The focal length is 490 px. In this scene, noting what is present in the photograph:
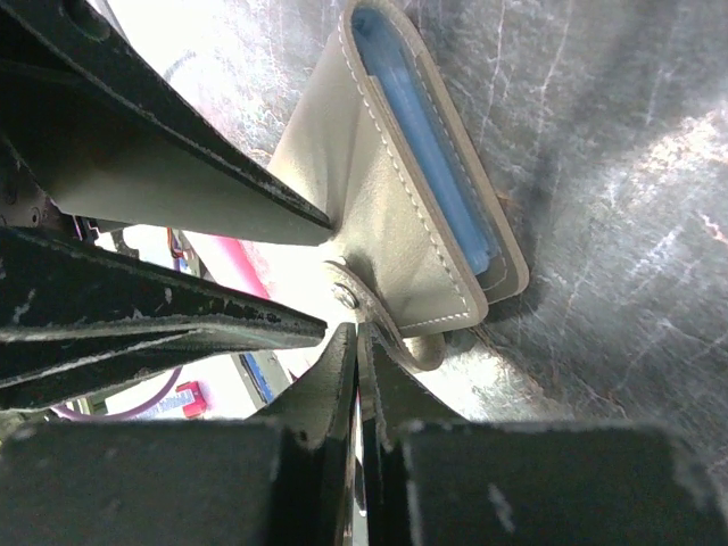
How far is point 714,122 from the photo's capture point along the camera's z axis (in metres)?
0.068

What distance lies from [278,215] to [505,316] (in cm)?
6.3

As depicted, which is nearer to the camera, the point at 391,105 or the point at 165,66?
the point at 391,105

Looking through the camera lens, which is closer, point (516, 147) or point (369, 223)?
point (516, 147)

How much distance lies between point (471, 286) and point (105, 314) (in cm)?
7.1

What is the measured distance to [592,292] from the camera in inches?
3.70

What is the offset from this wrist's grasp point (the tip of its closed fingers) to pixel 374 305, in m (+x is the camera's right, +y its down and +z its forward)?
(0.005, -0.009, -0.013)

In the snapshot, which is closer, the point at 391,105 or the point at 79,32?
the point at 79,32

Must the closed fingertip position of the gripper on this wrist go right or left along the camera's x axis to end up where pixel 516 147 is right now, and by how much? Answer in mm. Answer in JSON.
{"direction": "right", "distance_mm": 32}

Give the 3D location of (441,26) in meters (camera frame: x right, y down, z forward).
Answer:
(0.017, -0.053, 0.106)

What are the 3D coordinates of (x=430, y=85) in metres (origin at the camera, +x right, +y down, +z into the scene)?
(0.015, -0.041, 0.108)

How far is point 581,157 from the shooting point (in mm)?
87

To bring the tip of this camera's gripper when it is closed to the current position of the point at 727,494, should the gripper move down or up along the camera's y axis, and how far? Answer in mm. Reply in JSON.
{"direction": "down", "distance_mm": 20}

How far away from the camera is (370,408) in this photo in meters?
0.084

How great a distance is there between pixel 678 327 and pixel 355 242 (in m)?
0.080

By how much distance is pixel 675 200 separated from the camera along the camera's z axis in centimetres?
7.6

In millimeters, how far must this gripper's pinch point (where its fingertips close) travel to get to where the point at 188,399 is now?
642

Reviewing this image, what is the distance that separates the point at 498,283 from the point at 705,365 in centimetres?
4.2

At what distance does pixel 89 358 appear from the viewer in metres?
0.109

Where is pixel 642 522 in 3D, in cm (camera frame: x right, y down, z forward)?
(1.7, 1.5, 3.0)

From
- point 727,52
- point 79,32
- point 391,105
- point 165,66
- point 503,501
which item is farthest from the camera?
point 165,66

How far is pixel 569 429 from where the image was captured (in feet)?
0.109

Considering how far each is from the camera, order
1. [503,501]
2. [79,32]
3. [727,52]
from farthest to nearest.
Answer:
1. [79,32]
2. [727,52]
3. [503,501]

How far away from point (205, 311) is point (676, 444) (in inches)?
3.48

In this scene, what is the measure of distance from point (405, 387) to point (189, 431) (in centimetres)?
6.3

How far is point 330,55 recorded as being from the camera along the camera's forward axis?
11.2 centimetres

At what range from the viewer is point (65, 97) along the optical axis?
89 mm
